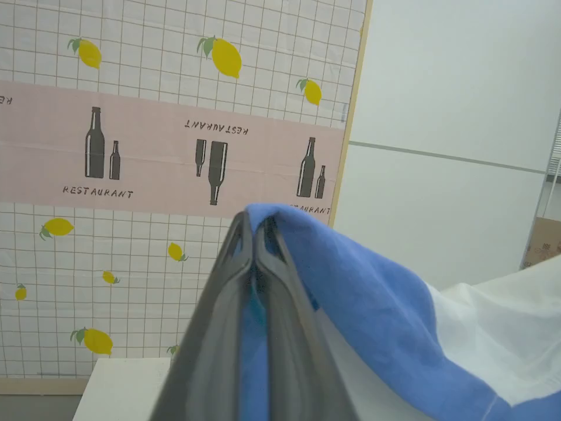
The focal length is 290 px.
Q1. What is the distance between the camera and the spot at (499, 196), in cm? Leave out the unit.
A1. 141.5

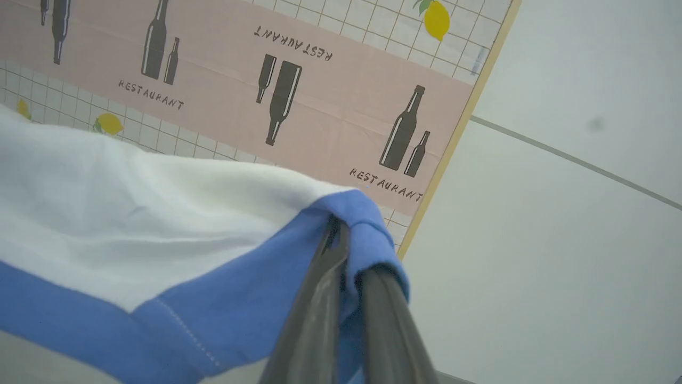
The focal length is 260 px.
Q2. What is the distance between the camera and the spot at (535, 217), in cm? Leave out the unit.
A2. 76.2

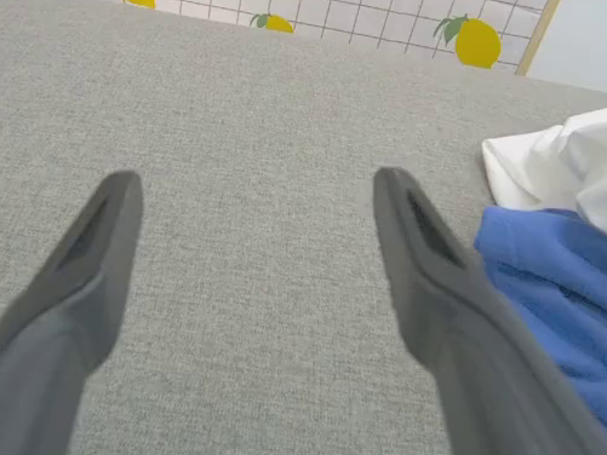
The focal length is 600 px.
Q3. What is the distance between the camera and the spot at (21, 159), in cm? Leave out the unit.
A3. 27.5

